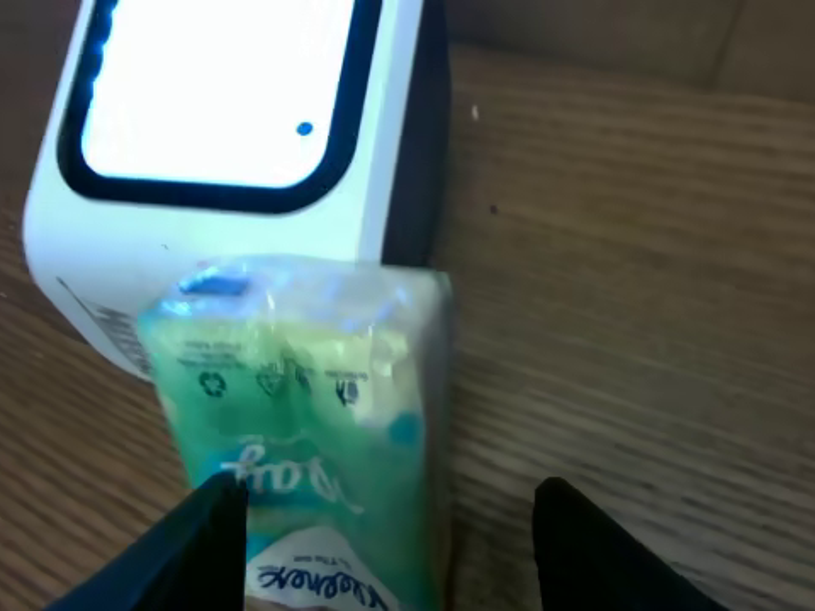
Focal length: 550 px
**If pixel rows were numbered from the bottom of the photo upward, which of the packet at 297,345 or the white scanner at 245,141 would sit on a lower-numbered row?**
The packet

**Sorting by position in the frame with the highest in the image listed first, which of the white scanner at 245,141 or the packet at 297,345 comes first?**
The white scanner

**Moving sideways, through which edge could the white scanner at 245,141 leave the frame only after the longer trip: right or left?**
Right

